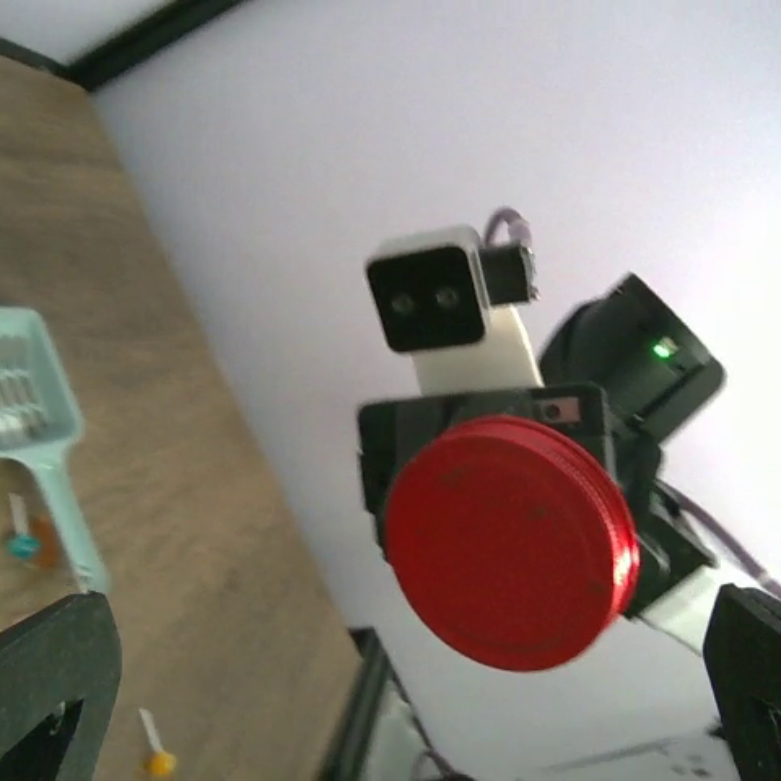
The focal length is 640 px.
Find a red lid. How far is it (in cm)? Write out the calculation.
Pixel: (511, 537)
Opposite edges: (420, 451), (600, 632)
Span in pixels = √((600 − 420)² + (632 − 451)²) = 255 px
Physical span ≈ 6.0 cm
Depth = focal length × physical span / span in pixels = 640 × 6.0 / 255 = 15.1 cm
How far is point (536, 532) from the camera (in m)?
0.150
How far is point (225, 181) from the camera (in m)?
0.712
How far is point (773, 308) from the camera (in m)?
0.660
